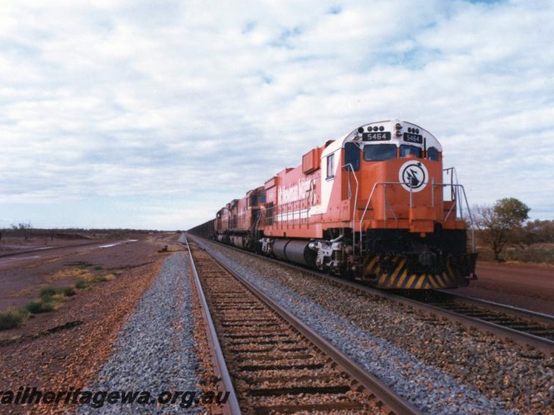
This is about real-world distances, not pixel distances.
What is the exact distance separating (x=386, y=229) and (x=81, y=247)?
45.3 meters

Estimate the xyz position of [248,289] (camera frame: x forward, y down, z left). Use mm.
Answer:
(11361, 2139, 754)

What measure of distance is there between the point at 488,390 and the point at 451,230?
5.73 metres

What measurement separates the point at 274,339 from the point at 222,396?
2.20 meters

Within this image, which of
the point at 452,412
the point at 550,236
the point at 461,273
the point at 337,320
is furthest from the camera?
the point at 550,236

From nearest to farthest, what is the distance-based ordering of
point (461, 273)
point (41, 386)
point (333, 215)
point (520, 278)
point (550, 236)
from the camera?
point (41, 386) → point (461, 273) → point (333, 215) → point (520, 278) → point (550, 236)

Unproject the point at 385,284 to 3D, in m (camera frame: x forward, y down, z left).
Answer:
(9.14, 1.63, -2.28)

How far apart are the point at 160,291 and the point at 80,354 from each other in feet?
16.0

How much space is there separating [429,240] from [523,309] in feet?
7.31

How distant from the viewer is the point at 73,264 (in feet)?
87.5

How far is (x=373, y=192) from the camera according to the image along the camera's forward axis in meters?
10.0

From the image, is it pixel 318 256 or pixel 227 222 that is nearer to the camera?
pixel 318 256

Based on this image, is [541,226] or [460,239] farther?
[541,226]

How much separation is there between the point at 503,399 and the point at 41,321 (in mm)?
10166

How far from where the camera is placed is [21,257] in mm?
33532

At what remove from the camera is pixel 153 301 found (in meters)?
9.74

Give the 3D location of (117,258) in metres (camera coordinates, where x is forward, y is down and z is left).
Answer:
(30.69, 3.57, 11.20)

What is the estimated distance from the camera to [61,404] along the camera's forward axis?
431 cm

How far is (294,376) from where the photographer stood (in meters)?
4.65

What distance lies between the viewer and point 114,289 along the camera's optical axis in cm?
1434

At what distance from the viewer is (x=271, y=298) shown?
9863 mm

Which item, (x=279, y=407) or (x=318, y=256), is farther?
(x=318, y=256)

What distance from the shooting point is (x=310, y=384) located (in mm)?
4416
